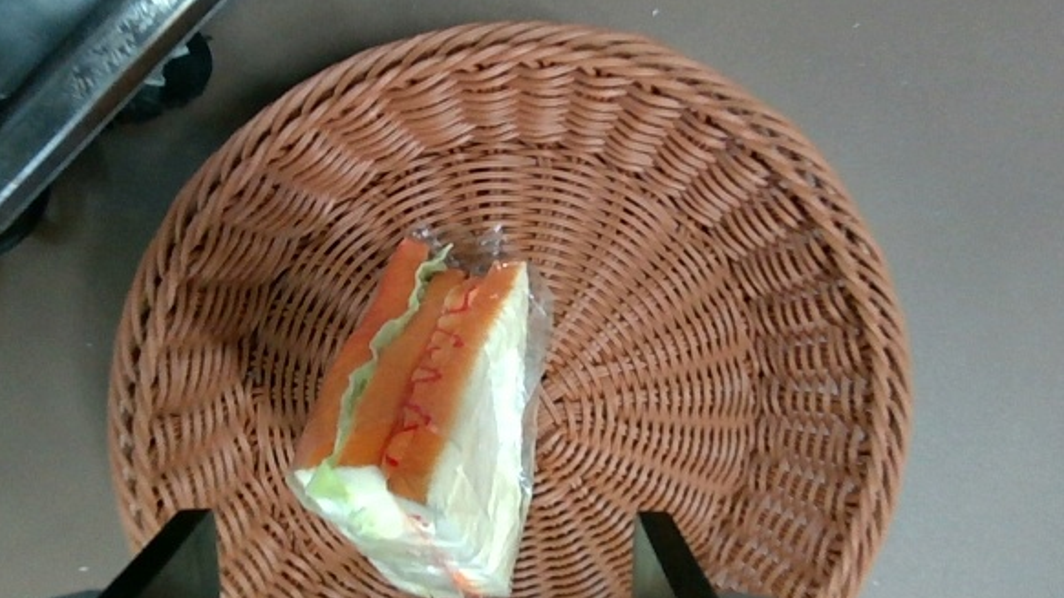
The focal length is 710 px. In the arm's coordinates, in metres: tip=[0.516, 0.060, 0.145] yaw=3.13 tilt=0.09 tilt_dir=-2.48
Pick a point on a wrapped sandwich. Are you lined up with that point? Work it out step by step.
Wrapped sandwich: at (434, 417)
Going straight down, the gripper lands at: (431, 504)
Offset right in the image ≈ 0.001 m
Offset up in the image ≈ 0.017 m
Image right, in the arm's axes = (cos(yaw), sin(yaw)) = (cos(3.13), sin(3.13)) = (-1.000, 0.012)
Image up, in the arm's axes = (-sin(yaw), cos(yaw)) = (-0.012, -1.000)
Move = offset right * image right + offset up * image up = 0.001 * (-1.000, 0.012) + 0.017 * (-0.012, -1.000) = (-0.001, -0.017) m
Target = tip + move = (0.516, 0.060) + (-0.001, -0.017) = (0.515, 0.043) m
Length of the move = sqrt((-0.001)^2 + (-0.017)^2) = 0.017 m
Lined up (within 0.02 m)? 0.017 < 0.02, so yes
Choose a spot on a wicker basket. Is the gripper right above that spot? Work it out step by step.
Wicker basket: at (754, 308)
Going straight down, the gripper lands at: (431, 504)
Offset right in the image ≈ 0.136 m
Offset up in the image ≈ 0.033 m
Image right, in the arm's axes = (cos(yaw), sin(yaw)) = (cos(3.13), sin(3.13)) = (-1.000, 0.012)
Image up, in the arm's axes = (-sin(yaw), cos(yaw)) = (-0.012, -1.000)
Move = offset right * image right + offset up * image up = 0.136 * (-1.000, 0.012) + 0.033 * (-0.012, -1.000) = (-0.136, -0.031) m
Target = tip + move = (0.516, 0.060) + (-0.136, -0.031) = (0.380, 0.029) m
Length of the move = sqrt((-0.136)^2 + (-0.031)^2) = 0.139 m
Lined up (within 0.02 m)? 0.139 >= 0.02, so no
